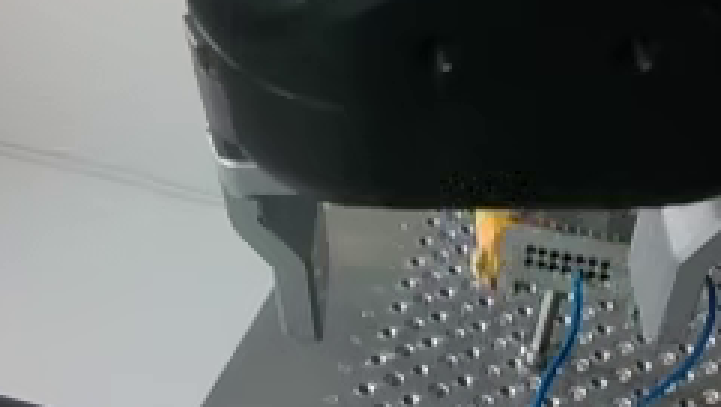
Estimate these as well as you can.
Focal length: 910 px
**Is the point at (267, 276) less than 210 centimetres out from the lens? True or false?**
True.

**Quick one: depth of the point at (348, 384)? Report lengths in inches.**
15.4 inches.

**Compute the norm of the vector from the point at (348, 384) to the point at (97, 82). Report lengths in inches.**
53.0 inches.

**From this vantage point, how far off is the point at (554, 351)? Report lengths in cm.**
41.9 centimetres.

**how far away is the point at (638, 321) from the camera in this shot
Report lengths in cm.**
44.7 centimetres.

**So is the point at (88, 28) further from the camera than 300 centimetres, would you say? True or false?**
False.

